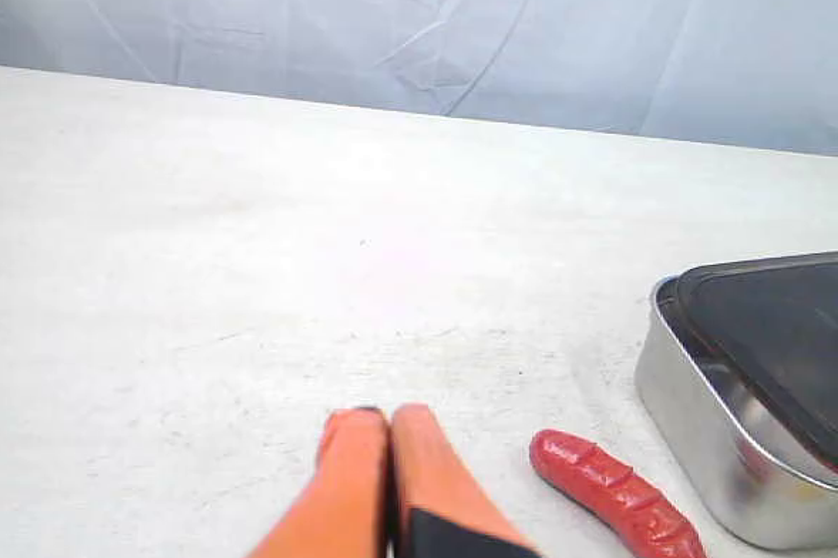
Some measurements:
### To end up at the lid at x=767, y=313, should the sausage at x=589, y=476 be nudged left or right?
right

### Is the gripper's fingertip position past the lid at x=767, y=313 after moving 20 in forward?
yep

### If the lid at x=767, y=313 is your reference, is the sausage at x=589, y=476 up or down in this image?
down

